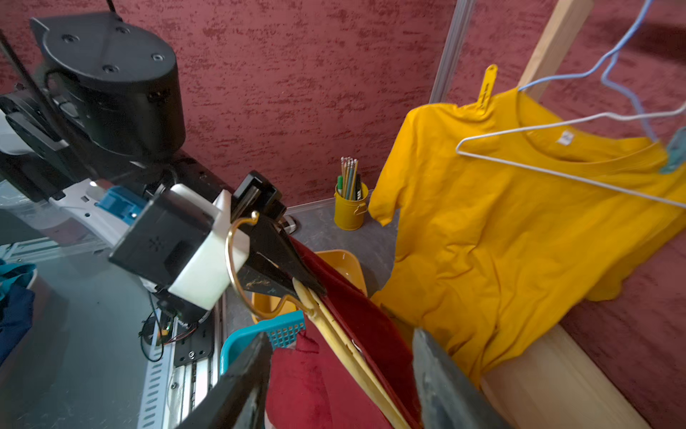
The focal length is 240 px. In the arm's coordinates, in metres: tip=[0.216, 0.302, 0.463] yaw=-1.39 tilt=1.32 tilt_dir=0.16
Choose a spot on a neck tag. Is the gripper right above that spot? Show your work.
Neck tag: at (565, 137)
Where the gripper would land: below the picture
Gap right in the picture: about 0.310 m
Gap up in the picture: about 0.270 m
Picture right, in the arm's axes = (cos(yaw), sin(yaw)) = (cos(-1.39), sin(-1.39)) = (0.180, -0.984)
Picture up, in the arm's axes = (-sin(yaw), cos(yaw)) = (0.984, 0.180)
Move = gap right * picture right + gap up * picture up = 0.310 * (0.180, -0.984) + 0.270 * (0.984, 0.180) = (0.321, -0.256) m
New position = tip + move = (0.216, 0.302) + (0.321, -0.256) = (0.537, 0.046) m
Distance to move = sqrt(0.321^2 + (-0.256)^2) = 0.411 m
Lined up (within 0.02 m)? 0.411 >= 0.02, so no
